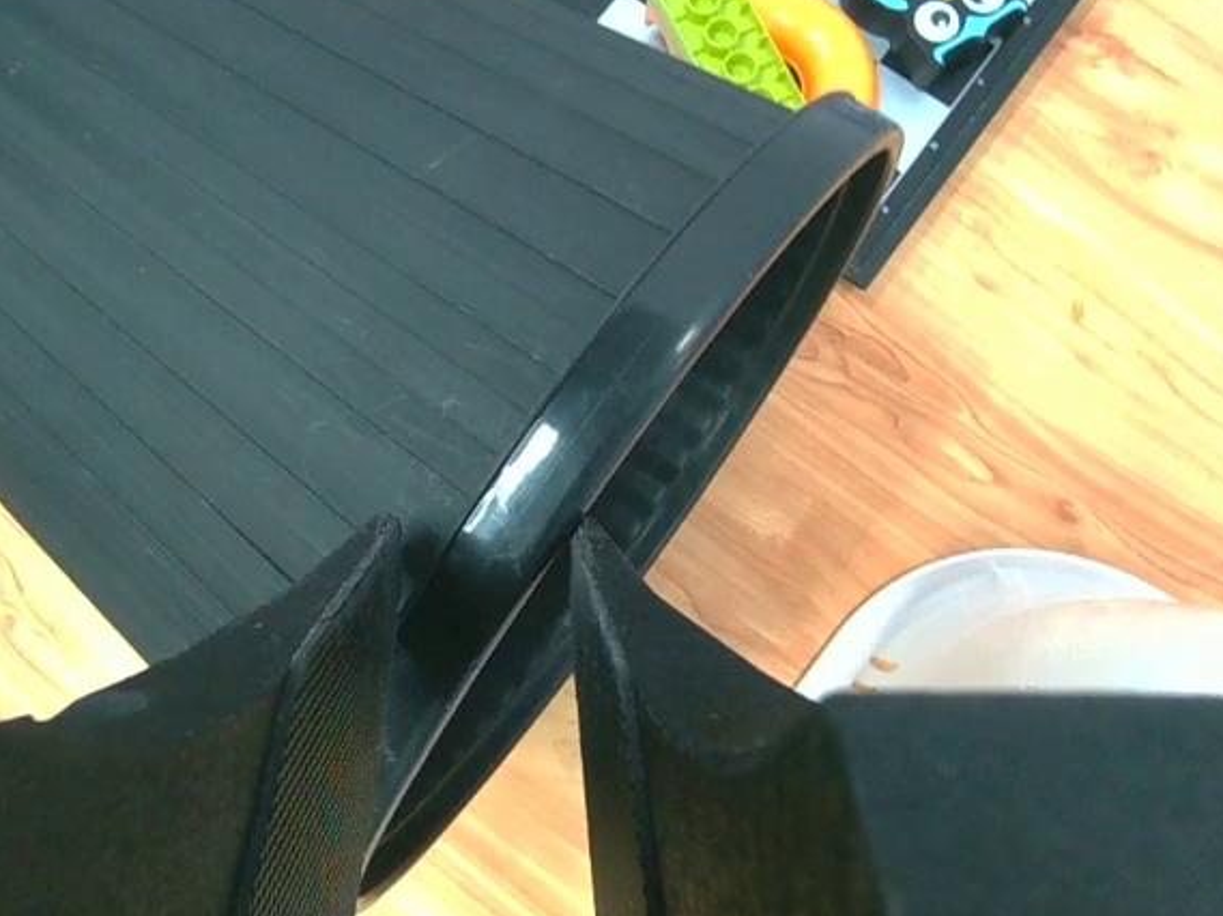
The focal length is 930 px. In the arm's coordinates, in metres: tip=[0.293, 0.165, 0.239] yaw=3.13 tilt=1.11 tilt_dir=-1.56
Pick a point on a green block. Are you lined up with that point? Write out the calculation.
Green block: pixel (714, 33)
Where the gripper would land if lowered vertically: (483, 535)
Error right in the picture: about 0.076 m
Error up in the picture: about 0.216 m
Picture right, in the arm's axes = (cos(yaw), sin(yaw)) = (cos(3.13), sin(3.13)) = (-1.000, 0.012)
Picture up, in the arm's axes = (-sin(yaw), cos(yaw)) = (-0.012, -1.000)
Move = error right * picture right + error up * picture up = 0.076 * (-1.000, 0.012) + 0.216 * (-0.012, -1.000) = (-0.079, -0.215) m
Target = tip + move = (0.293, 0.165) + (-0.079, -0.215) = (0.214, -0.050) m
Length of the move = sqrt((-0.079)^2 + (-0.215)^2) = 0.229 m
Lined up (within 0.02 m)? 0.229 >= 0.02, so no
